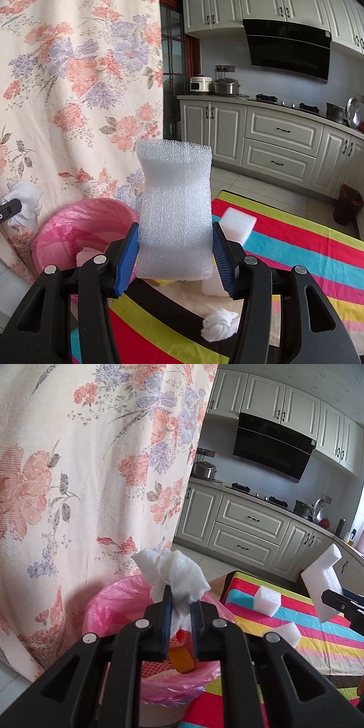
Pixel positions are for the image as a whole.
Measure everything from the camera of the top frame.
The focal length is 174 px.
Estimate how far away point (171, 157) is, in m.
0.113
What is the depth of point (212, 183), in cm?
168.2
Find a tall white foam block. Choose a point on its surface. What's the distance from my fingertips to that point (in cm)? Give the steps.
Where the fingertips would meet: pixel (176, 232), depth ≈ 12.9 cm
Tall white foam block: pixel (175, 213), depth ≈ 11.4 cm
Ahead = object depth - fingertip depth = 11.4 - 12.9 = -1.5 cm
Right of the fingertips ≈ 0.0 cm
Down from the fingertips ≈ -1.8 cm
Straight-line distance = √(ahead² + right² + down²) = √((-1.5)² + 0.0² + (-1.8)²) = 2.3 cm
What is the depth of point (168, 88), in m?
1.880
